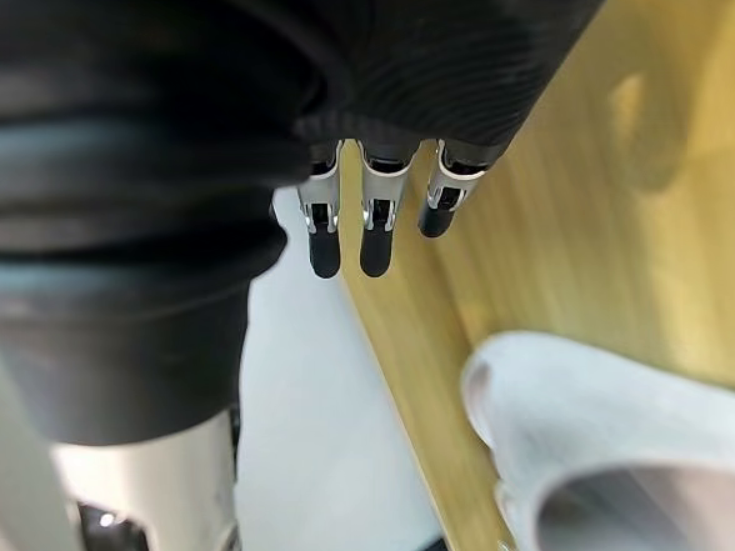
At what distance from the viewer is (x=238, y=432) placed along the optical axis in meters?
0.067

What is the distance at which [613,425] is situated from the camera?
147 mm

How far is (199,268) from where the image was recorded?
48mm

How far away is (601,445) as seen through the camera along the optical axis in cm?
14.7

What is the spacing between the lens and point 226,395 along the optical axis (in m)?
0.059

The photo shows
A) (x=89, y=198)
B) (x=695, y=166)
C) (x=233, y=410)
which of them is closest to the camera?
(x=89, y=198)

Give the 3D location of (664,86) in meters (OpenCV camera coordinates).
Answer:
(0.099, -0.063, 0.130)

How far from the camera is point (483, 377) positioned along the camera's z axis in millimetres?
198

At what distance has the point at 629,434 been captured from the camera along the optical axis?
0.474 ft

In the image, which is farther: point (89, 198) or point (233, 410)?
point (233, 410)

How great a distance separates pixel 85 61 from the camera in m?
0.036

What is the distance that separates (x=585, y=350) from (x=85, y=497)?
0.574 ft

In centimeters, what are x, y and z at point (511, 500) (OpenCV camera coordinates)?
(6.4, 10.1, 16.6)

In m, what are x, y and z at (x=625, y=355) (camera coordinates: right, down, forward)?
(0.104, 0.032, 0.154)

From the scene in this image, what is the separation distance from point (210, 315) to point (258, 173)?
21 mm

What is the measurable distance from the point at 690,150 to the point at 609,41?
48 millimetres

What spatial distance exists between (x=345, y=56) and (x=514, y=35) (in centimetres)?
2.5

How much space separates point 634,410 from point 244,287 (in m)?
0.159

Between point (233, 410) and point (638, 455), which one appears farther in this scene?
point (638, 455)

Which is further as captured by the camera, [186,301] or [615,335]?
[615,335]

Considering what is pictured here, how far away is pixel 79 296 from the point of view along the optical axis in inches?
1.70

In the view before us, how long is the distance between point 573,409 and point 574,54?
0.138 metres

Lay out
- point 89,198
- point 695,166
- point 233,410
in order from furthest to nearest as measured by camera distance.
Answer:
1. point 695,166
2. point 233,410
3. point 89,198
